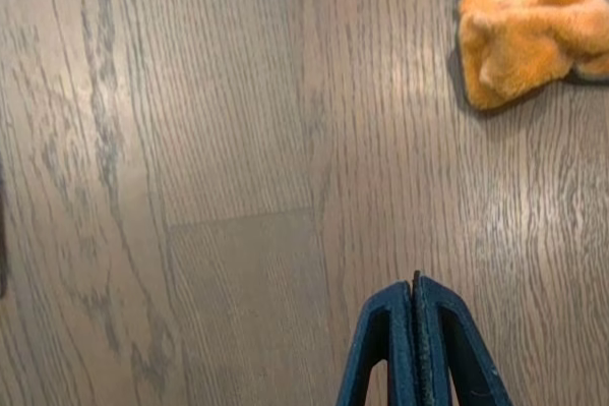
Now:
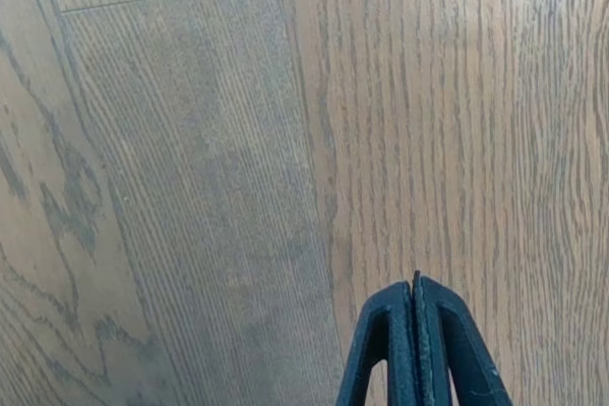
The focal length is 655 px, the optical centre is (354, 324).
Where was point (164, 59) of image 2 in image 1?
[233, 258]
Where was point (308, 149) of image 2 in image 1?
[329, 318]
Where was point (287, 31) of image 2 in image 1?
[317, 240]
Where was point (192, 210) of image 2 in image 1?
[241, 363]
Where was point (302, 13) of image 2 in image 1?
[328, 229]
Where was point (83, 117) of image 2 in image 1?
[172, 296]
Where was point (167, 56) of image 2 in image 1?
[235, 256]
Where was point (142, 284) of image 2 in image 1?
out of view
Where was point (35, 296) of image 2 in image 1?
out of view
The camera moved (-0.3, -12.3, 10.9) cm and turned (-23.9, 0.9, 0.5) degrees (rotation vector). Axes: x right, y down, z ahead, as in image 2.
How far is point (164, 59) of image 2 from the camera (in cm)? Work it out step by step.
In image 1: (233, 258)
Lens distortion: small
With the camera's turn undone = (233, 258) rotated by (23.9, -0.9, -0.5) degrees = (202, -48)
Disparity in y = -48 − 59 = -107 px
Pixels from centre = -48 − 324 = -372 px
Depth = (focal length × move down − pixels from centre × move ahead) / disparity = (655 × (-12.3) − (-372) × 10.9) / (-107) = (-8056.5 − (-4054.8)) / (-107) = -4001.7 / (-107) = 37.4 cm
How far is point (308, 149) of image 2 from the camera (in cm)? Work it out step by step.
In image 1: (329, 318)
Lens distortion: small
With the camera's turn undone = (329, 318) rotated by (23.9, -0.9, -0.5) degrees = (314, 27)
Disparity in y = 27 − 149 = -122 px
Pixels from centre = 27 − 324 = -297 px
Depth = (focal length × move down − pixels from centre × move ahead) / disparity = (655 × (-12.3) − (-297) × 10.9) / (-122) = (-8056.5 − (-3237.3)) / (-122) = -4819.2 / (-122) = 39.5 cm
